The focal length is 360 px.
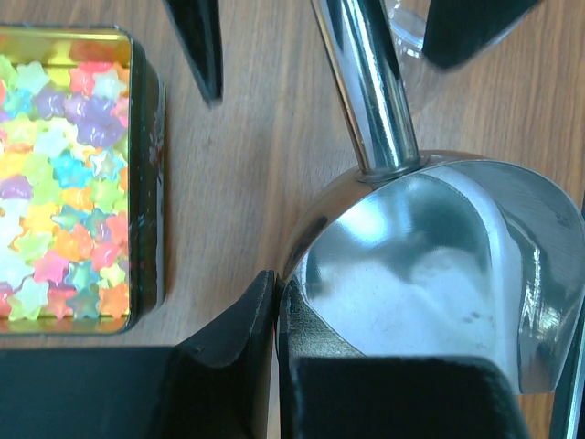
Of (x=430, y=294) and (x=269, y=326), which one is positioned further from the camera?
(x=430, y=294)

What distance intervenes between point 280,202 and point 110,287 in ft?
0.409

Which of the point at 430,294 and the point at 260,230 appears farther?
the point at 260,230

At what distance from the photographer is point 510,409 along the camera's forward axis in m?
0.032

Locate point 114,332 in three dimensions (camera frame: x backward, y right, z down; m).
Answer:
(-0.190, -0.099, 0.059)

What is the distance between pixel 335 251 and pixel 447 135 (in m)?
0.170

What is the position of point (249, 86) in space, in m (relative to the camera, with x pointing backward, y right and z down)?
(-0.252, -0.035, -0.096)

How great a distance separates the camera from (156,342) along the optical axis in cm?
24.1

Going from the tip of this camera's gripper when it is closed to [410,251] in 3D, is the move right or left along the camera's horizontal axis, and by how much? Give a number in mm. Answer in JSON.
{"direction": "right", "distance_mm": 54}

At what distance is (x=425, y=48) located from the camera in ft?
0.343

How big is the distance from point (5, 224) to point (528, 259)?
0.290m

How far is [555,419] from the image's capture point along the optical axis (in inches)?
10.08

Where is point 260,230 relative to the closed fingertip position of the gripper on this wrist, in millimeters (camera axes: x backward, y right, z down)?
(-100, -18, -18)

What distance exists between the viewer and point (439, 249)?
0.470ft

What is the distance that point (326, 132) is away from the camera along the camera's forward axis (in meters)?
0.254

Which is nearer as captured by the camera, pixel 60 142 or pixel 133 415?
pixel 133 415

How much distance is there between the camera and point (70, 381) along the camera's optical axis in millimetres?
31

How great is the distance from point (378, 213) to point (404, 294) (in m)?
0.042

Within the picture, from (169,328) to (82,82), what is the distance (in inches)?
6.83

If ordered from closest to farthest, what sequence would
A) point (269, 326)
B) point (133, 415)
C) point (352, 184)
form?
point (133, 415) → point (269, 326) → point (352, 184)

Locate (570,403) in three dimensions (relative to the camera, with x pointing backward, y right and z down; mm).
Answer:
(-254, 196, 130)

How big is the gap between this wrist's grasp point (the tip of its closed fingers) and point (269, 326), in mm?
52

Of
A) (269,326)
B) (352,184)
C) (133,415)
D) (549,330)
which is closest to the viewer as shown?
(133,415)

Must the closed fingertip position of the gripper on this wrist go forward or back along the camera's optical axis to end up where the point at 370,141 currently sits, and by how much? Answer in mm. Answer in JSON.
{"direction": "back", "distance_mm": 44}

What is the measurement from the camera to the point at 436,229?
0.139 m

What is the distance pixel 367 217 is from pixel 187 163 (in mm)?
157

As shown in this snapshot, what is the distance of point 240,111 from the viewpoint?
25.1 cm
